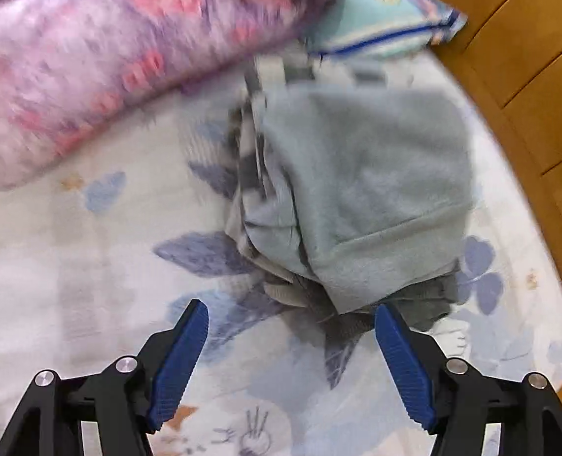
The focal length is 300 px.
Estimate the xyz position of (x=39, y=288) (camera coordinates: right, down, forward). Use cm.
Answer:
(-28.4, 6.6, 26.6)

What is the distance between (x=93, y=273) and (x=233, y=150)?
226mm

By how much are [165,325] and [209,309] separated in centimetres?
5.0

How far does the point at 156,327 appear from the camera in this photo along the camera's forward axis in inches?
11.17

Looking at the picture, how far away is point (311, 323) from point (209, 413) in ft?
0.480

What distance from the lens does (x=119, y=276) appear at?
29.5cm

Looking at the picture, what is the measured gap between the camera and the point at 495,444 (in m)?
0.274

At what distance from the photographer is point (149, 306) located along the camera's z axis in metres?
0.290

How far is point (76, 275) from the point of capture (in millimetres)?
284

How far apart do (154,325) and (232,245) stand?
0.122m

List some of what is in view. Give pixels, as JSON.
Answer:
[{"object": "grey garment", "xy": [370, 187]}, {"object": "bed", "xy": [20, 256]}]

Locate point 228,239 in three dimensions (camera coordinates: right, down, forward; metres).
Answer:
(-0.058, 0.013, 0.334)

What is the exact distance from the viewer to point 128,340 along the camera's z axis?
272 mm

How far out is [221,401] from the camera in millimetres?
267

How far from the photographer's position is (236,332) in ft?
0.977
